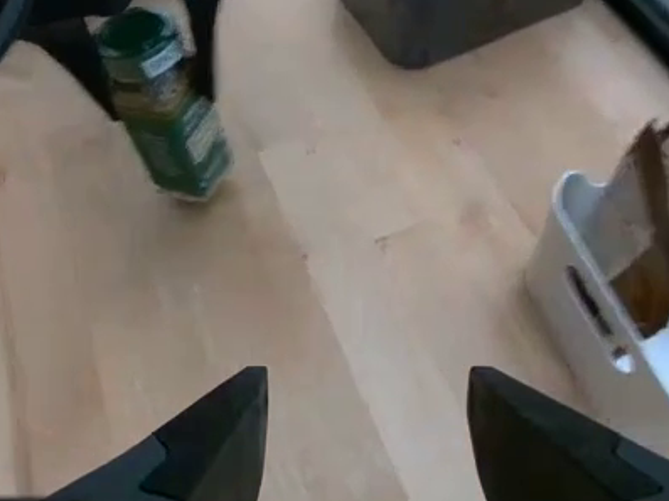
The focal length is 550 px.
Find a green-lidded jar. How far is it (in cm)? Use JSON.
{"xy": [169, 115], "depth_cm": 29.7}
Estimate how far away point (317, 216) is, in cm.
36.3
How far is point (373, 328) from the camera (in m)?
0.328
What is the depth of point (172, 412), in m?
0.313
